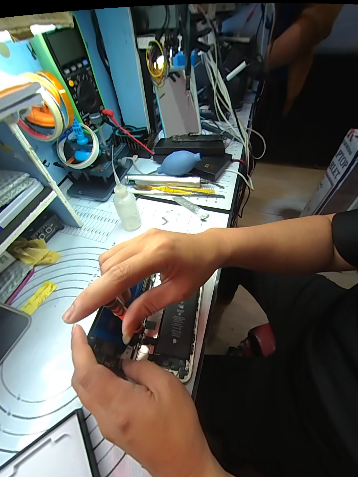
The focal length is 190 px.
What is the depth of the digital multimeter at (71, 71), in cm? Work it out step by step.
Edges: (47, 31), (94, 125)
Real size ~ 21.3 cm
Size in pixels = sqrt((94 - 47)**2 + (125 - 31)**2) = 105 px
Distance from the camera = focal length * real size / size in pixels = 190 * 21.3 / 105 = 38.5 cm
